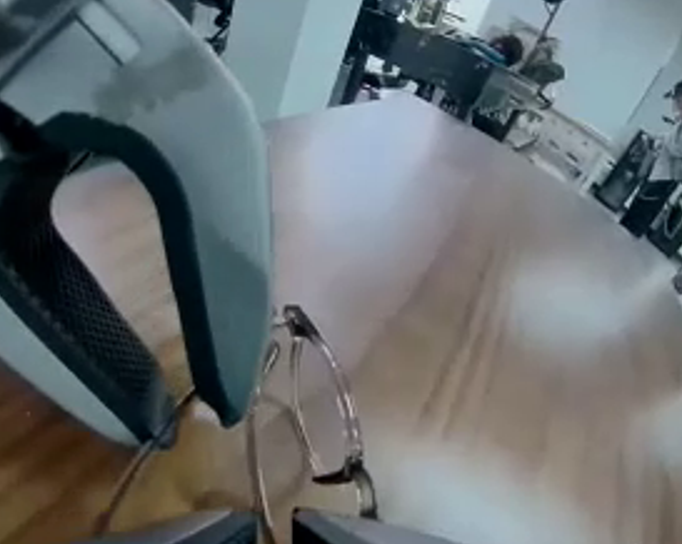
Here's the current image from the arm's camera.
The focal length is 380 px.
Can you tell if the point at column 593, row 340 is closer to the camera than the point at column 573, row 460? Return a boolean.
false

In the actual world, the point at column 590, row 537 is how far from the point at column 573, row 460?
about 4.6cm

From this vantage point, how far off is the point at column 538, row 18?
about 450.0cm

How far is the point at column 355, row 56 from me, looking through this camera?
about 134.9cm

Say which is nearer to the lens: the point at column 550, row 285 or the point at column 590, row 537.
the point at column 590, row 537

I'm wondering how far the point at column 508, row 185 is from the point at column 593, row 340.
about 28.3cm

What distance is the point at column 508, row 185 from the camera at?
about 52.8cm

